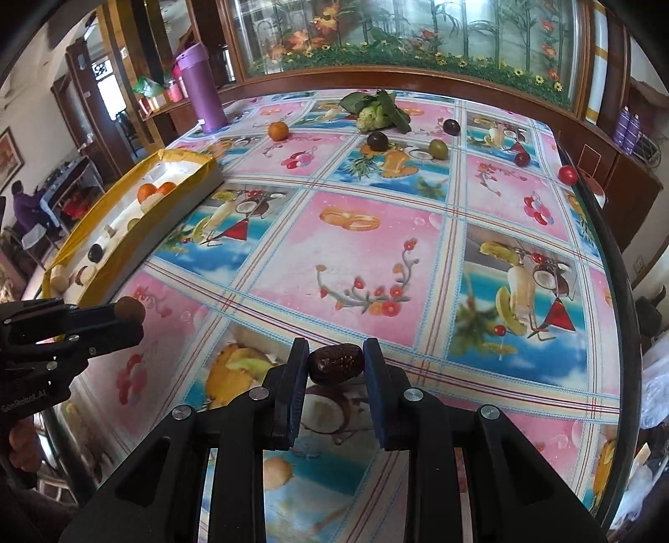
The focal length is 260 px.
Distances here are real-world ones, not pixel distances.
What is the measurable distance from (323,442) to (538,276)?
0.200 m

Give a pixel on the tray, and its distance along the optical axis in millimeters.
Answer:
(184, 160), 308 millimeters

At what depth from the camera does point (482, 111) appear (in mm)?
324

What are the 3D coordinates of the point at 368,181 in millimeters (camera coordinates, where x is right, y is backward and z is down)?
(37, -251, -101)

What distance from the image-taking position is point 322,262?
19.5cm

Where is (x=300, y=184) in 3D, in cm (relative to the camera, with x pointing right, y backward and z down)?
(-3.4, -25.9, -10.0)

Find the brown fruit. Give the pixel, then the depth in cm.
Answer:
(130, 309), 12.5 cm

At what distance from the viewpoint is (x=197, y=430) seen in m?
0.062

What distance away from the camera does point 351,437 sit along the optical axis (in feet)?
0.395

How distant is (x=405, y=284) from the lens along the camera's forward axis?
17.5 cm

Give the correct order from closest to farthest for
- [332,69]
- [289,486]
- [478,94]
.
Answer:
[289,486] → [478,94] → [332,69]

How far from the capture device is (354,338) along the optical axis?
6.14 inches

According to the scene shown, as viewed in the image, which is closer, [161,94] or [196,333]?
[196,333]

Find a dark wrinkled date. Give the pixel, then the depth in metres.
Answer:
(335, 364), 0.111 metres

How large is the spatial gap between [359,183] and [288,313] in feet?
0.508

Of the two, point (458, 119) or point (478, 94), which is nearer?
point (458, 119)

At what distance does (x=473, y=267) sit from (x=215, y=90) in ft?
1.912

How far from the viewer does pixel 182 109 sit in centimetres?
118.4

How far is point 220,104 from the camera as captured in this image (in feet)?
1.413

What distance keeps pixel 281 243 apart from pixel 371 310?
0.315ft
